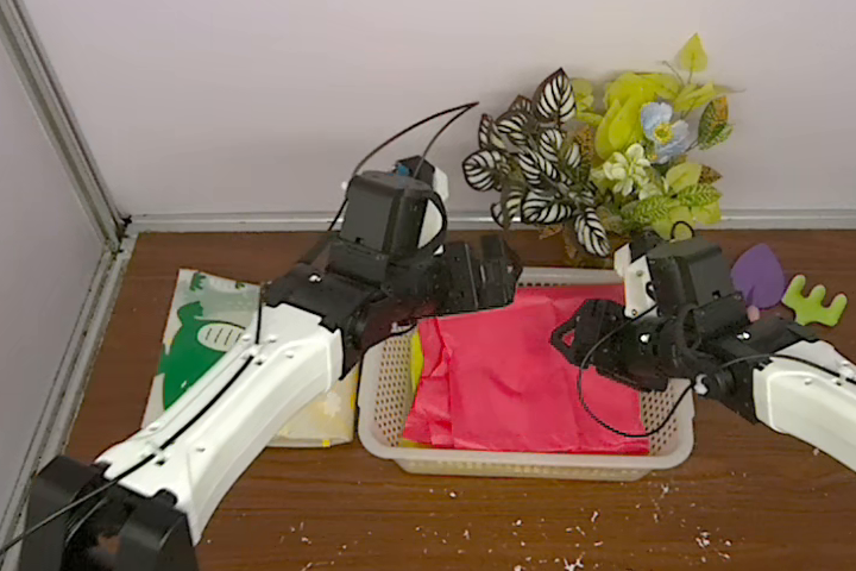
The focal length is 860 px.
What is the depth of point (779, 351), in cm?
65.3
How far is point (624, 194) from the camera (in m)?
0.948
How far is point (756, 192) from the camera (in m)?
1.218
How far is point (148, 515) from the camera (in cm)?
46.4
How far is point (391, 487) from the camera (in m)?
0.973
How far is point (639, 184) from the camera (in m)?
0.944
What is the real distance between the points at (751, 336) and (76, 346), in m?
0.903
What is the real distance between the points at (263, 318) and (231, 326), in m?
0.471
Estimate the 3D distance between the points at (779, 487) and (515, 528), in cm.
30.2
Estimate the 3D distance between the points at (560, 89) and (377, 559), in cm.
55.6
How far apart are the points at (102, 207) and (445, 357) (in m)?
0.585
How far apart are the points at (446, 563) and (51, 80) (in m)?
0.756
